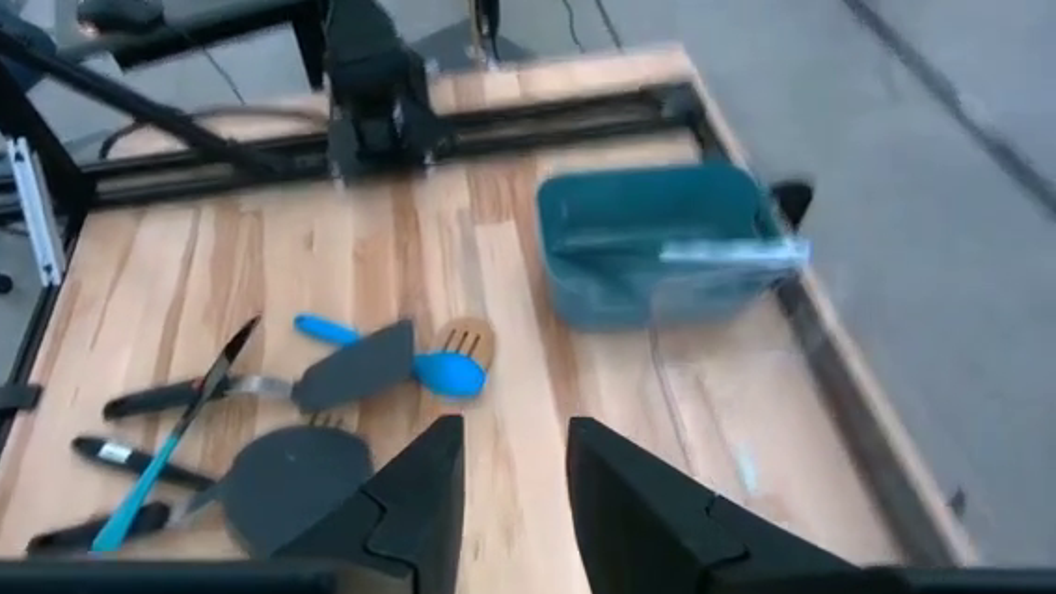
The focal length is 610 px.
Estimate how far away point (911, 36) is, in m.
2.277
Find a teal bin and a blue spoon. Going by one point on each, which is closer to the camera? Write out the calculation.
Teal bin: at (615, 213), depth ≈ 60.6 cm
Blue spoon: at (449, 373), depth ≈ 53.0 cm
Depths: 53.0 < 60.6
Closer: blue spoon
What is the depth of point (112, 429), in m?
0.542
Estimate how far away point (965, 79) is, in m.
2.106
